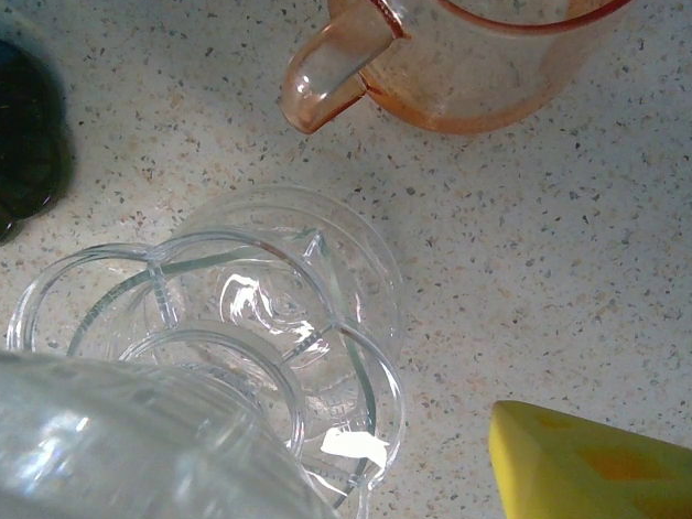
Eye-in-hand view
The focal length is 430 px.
Q: i need the depth for the spot at pixel 284,67
(in centimeters) Roughly is fine. Just the number.
A: 18
Q: In this picture, how far from the camera is the spot at pixel 672,440? (in centimeters) Roughly is fine. Just the number.
A: 20
Q: Depth of the spot at pixel 536,463 from the viewer? (in centimeters) Roughly is fine. Just the number.
A: 7
